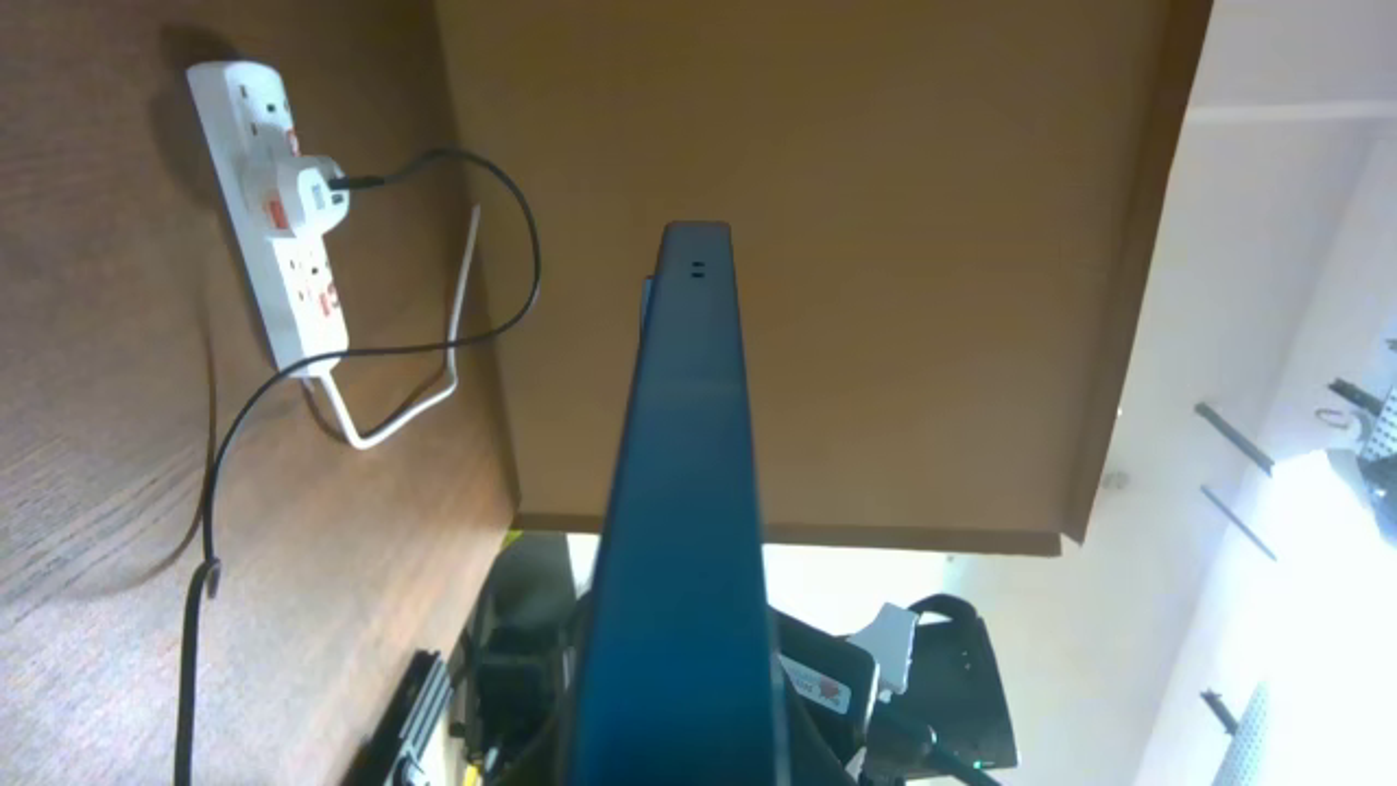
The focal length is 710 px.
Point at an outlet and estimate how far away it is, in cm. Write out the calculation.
Position in the image: (241, 90)
Endpoints: (230, 62), (315, 354)
Size in the image = √((315 - 230)² + (354 - 62)²) = 304 px
Actual size ≈ 19.1 cm
Distance = focal length × actual size / size in the image = 710 × 19.1 / 304 = 44.6 cm
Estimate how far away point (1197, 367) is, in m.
2.319
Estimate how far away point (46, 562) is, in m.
0.333
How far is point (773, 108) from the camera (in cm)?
78.4
